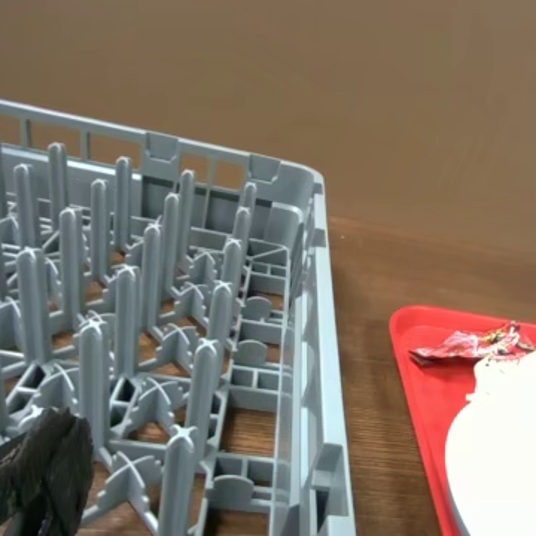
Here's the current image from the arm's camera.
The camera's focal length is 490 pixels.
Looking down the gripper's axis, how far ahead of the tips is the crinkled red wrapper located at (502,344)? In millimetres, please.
290 mm
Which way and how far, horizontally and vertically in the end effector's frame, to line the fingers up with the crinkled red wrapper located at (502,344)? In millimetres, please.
156 mm to the right, 180 mm down
